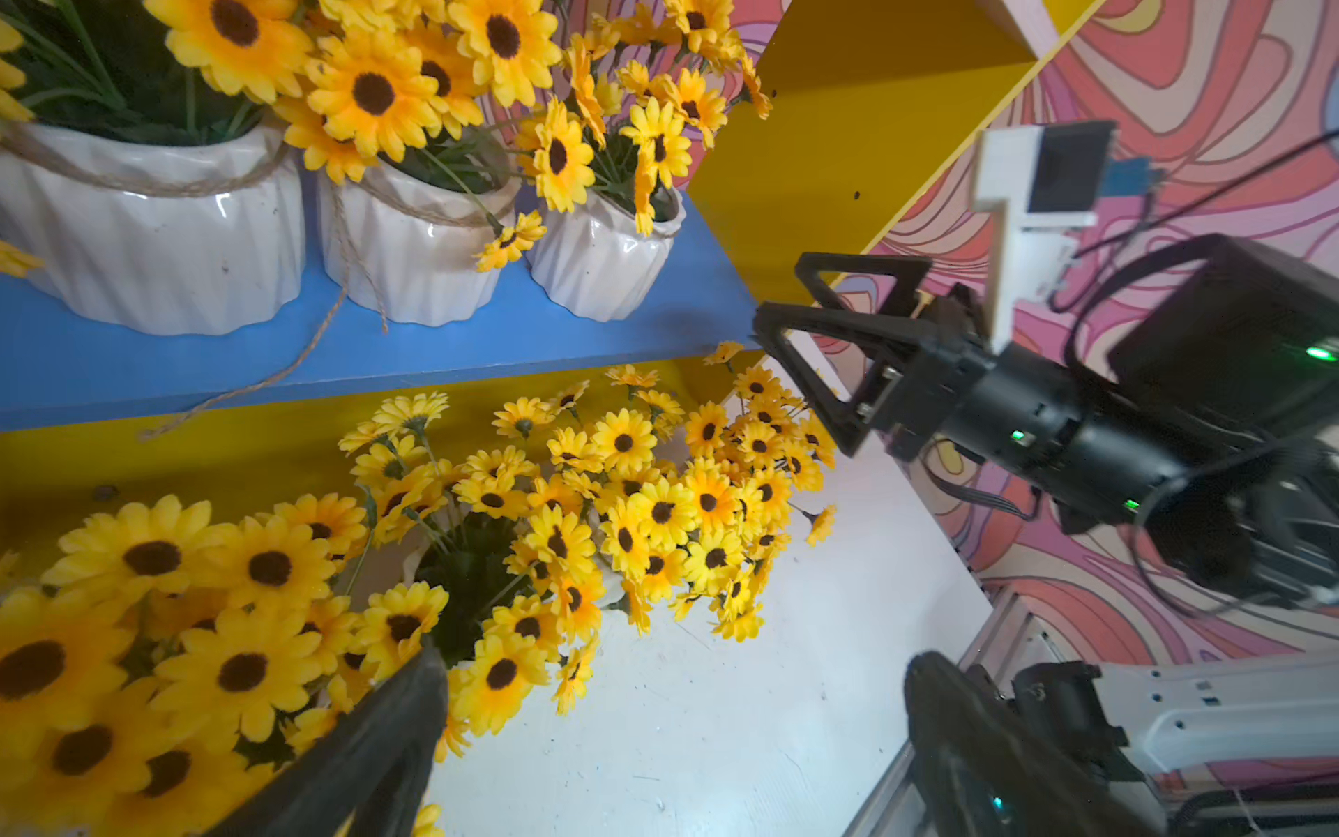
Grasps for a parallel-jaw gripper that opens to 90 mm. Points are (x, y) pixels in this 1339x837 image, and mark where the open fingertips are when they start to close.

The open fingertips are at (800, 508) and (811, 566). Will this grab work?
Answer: Yes

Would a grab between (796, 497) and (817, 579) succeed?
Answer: Yes

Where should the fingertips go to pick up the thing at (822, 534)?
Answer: [[801, 512], [808, 561]]

